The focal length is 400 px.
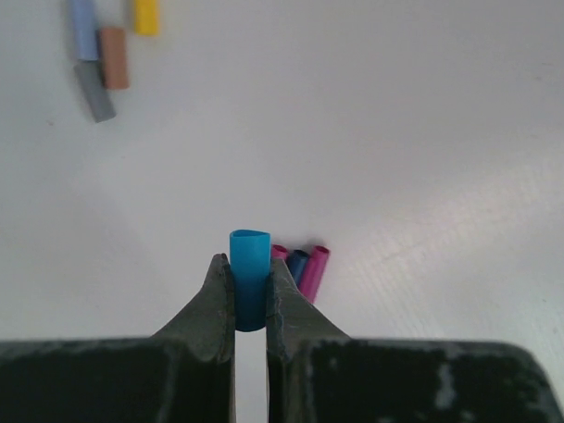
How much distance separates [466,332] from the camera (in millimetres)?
278

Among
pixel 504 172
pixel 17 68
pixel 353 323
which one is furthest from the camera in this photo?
pixel 353 323

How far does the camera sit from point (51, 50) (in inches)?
8.07

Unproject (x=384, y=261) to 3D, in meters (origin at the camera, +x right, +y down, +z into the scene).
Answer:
(0.065, 0.032, 0.257)

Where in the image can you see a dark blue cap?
[297, 264]

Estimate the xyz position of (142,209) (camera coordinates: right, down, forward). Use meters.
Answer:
(-0.085, -0.001, 0.237)

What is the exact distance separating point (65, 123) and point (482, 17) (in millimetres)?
232

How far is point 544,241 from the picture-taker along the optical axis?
258 mm

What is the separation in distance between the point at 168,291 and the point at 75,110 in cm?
12.3

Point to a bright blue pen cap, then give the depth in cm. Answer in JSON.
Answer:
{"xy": [249, 256], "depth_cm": 11.9}

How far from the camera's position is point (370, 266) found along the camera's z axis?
257 millimetres

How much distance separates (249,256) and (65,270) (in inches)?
7.24

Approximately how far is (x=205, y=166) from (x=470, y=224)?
0.165 metres

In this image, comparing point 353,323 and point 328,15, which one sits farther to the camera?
point 353,323

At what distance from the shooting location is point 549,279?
0.877 ft

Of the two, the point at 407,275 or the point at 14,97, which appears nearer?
the point at 14,97

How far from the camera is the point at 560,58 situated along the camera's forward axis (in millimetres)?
222

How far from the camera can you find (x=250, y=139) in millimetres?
227

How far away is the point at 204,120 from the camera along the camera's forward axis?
0.222m
